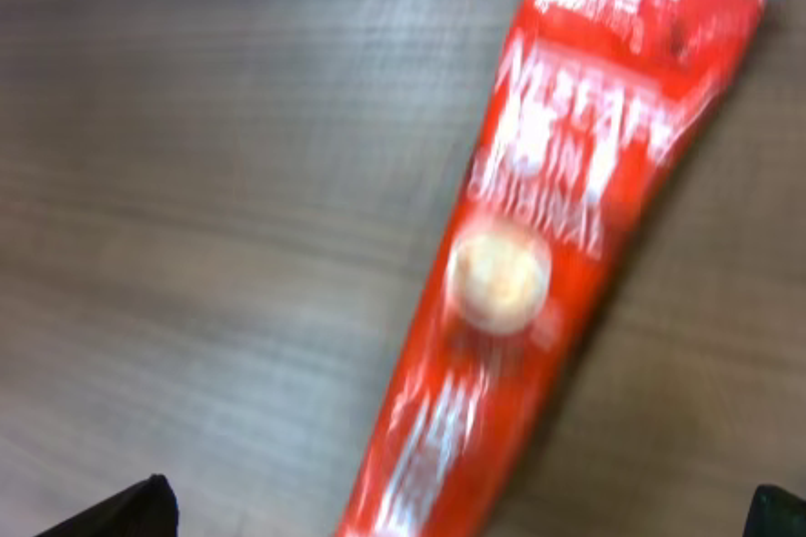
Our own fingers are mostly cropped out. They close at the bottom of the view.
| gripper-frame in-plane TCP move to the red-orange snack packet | right 0.03 m; up 0.07 m |
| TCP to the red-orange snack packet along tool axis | 0.03 m |
